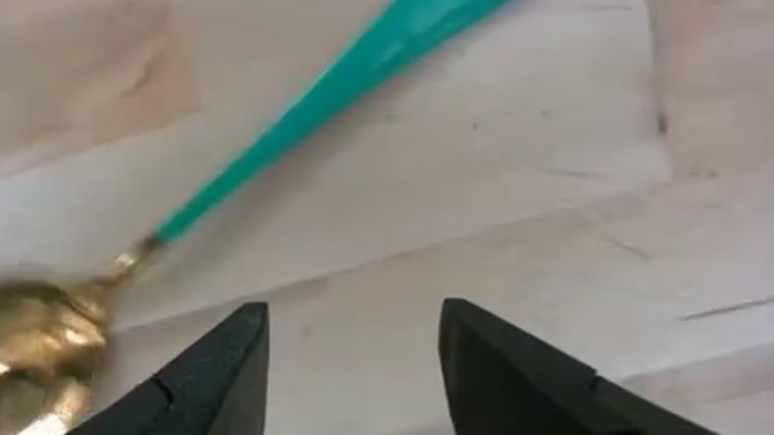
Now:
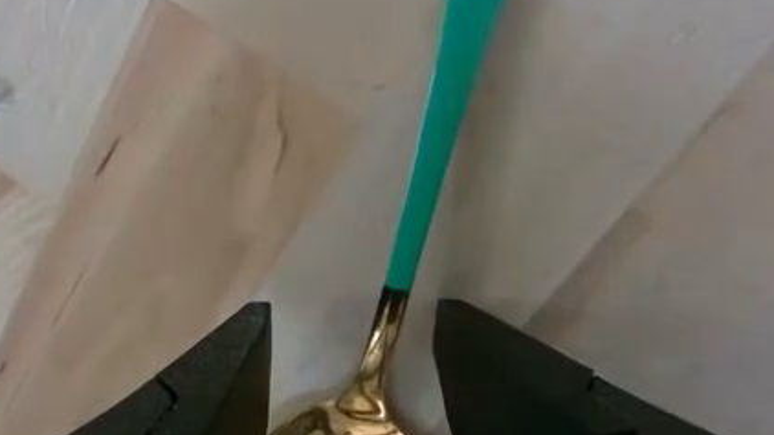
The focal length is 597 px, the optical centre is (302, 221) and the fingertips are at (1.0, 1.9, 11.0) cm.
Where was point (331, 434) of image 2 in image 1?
[49, 307]
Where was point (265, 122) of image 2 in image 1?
[138, 57]
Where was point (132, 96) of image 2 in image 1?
out of view
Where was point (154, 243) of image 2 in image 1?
out of view
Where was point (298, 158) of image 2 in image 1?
[144, 99]
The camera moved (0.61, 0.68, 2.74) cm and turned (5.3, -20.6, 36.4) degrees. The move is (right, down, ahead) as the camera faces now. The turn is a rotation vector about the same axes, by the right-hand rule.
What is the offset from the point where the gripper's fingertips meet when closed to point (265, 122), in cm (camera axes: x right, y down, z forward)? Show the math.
Match in image 1: (138, 57)
Lens distortion: small
Corrected for the turn = (138, 57) rotated by (-5.3, 20.6, -36.4) degrees = (300, 175)
Shift in y = 175 - 122 = 53 px
Pixels from centre = 175 - 221 = -46 px
Depth = (focal length × move down - pixels from centre × move ahead) / shift = (597 × 0.68 - (-46) × 2.74) / 53 = (405.96 - (-126.04)) / 53 = 532 / 53 = 10.0 cm
Right of the camera = (x - centre x) × depth / focal length = (265 - 302) × 10.0 / 597 = -0.6 cm
Down from the camera = (y - centre y) × depth / focal length = (122 - 221) × 10.0 / 597 = -1.7 cm
Offset = (right, down, depth) - fingertips = (-0.6, -1.7, 10.0) - (1.0, 1.9, 11.0) = (-1.6, -3.6, -1.0) cm
Would closing now pinch that exact spot? no
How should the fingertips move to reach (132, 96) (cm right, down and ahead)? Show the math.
Match in image 1: out of view, so can't triangulate
Depth ≈ 10.6 cm
Right of the camera = (x - centre x) × depth / focal length = (132 - 302) × 10.6 / 597 = -3.0 cm
Down from the camera = (y - centre y) × depth / focal length = (96 - 221) × 10.6 / 597 = -2.2 cm
Offset = (right, down, depth) - fingertips = (-3.0, -2.2, 10.6) - (1.0, 1.9, 11.0) = (-4.0, -4.1, -0.4) cm
Would closing now pinch that exact spot? no
